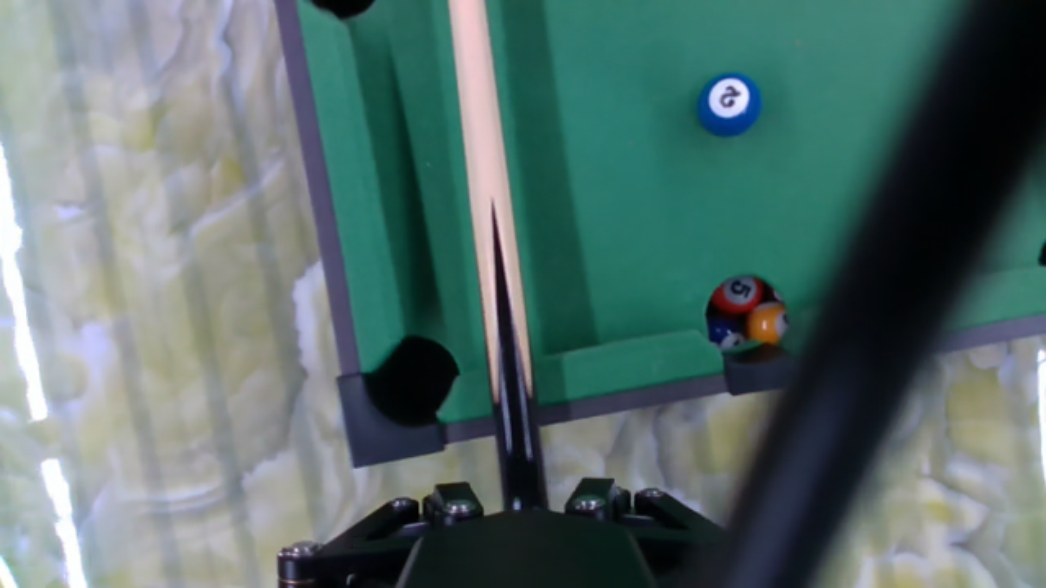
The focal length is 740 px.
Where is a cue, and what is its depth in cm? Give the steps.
Pixel: (507, 335)
Endpoints: (475, 256), (518, 251)
Apparent span = sqrt((518 - 475)^2 + (256 - 251)^2) = 43 px
Real span ≈ 1.7 cm
Depth = focal length * real span / apparent span = 740 * 1.7 / 43 = 29.3 cm
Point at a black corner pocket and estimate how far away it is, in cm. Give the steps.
Pixel: (412, 381)
Endpoints: (385, 413), (447, 351)
Apparent span = sqrt((447 - 385)^2 + (413 - 351)^2) = 88 px
Real span ≈ 3.8 cm
Depth = focal length * real span / apparent span = 740 * 3.8 / 88 = 32.0 cm
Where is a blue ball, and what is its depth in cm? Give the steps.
Pixel: (731, 100)
Endpoints: (698, 105), (760, 105)
Apparent span = 760 - 698 = 62 px
Real span ≈ 2.4 cm
Depth = focal length * real span / apparent span = 740 * 2.4 / 62 = 28.6 cm
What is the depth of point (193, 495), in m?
0.375
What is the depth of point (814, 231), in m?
0.312
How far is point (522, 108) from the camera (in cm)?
31.1
